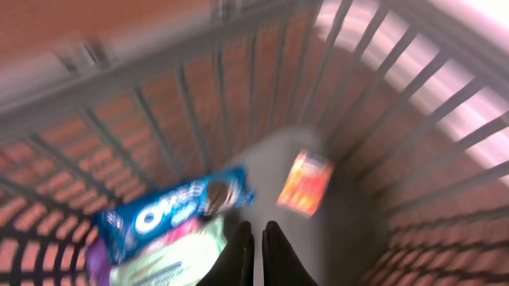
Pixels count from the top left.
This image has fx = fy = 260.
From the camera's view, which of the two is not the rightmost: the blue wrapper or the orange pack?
the blue wrapper
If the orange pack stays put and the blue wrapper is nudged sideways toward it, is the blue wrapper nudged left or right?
right
